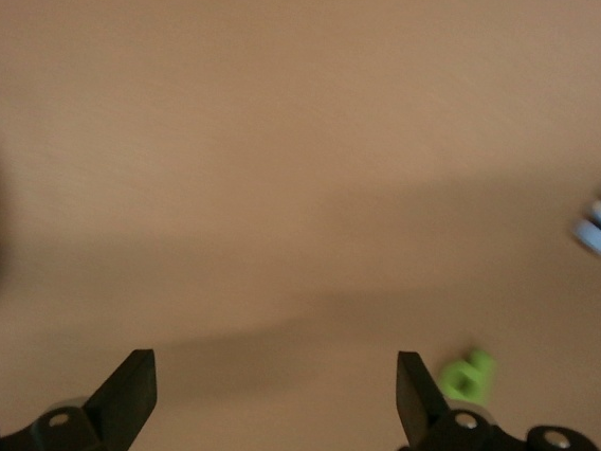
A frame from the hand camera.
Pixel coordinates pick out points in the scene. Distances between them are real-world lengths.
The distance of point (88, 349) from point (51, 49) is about 175 mm.
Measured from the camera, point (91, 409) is 115 mm away.
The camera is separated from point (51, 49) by 226 mm.
